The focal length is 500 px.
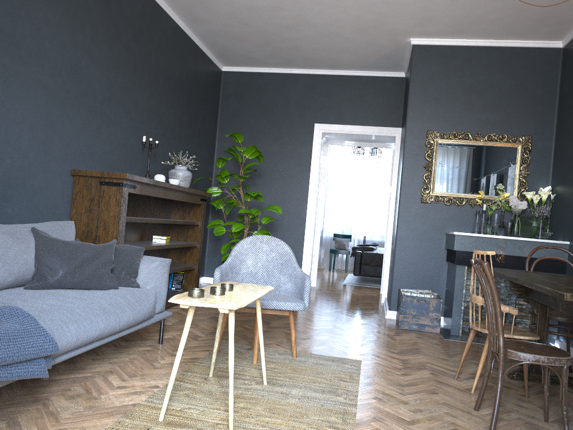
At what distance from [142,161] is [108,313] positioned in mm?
2485

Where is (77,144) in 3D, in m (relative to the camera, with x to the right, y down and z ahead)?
(-1.59, -0.60, 3.77)

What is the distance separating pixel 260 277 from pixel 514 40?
12.3 ft

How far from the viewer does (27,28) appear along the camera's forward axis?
3.15 m

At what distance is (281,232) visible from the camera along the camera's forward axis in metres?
6.71

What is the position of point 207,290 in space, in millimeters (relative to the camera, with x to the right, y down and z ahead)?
(-385, 330, 2412)

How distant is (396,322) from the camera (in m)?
5.07

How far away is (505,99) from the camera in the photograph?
5160 mm

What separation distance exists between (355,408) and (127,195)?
228 cm

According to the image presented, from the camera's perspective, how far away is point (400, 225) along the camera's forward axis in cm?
532

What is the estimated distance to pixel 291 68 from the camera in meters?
6.66

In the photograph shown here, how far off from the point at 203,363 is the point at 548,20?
4.31 metres

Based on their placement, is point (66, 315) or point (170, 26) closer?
point (66, 315)

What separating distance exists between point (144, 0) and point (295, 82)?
8.44 ft

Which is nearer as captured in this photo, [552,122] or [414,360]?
[414,360]

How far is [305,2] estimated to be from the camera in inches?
184

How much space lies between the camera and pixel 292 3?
4.71m

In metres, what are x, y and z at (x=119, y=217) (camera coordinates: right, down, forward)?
(-1.23, -0.04, 3.66)

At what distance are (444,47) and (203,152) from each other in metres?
3.14

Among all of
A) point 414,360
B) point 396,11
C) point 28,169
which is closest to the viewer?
point 28,169

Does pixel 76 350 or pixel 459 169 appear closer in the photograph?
pixel 76 350

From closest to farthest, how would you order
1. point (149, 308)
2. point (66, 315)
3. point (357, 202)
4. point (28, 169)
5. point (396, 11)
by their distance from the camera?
point (66, 315)
point (149, 308)
point (28, 169)
point (396, 11)
point (357, 202)

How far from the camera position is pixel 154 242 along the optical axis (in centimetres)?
479
